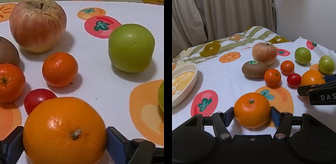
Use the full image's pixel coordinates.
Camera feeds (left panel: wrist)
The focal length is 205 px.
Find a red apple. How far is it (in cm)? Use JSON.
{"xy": [37, 25], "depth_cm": 21.6}
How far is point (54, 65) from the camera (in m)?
0.200
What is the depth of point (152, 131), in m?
0.171
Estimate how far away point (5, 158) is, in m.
0.097
